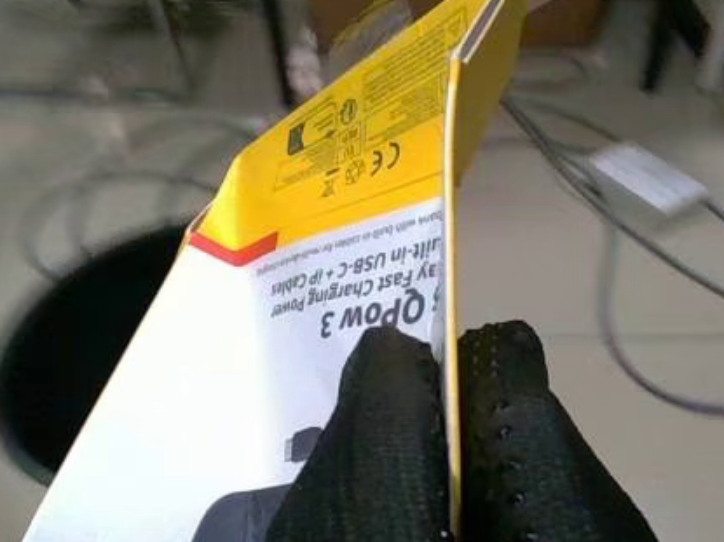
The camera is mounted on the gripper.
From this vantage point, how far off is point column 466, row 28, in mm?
130
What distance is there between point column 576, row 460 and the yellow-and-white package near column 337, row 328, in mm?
73
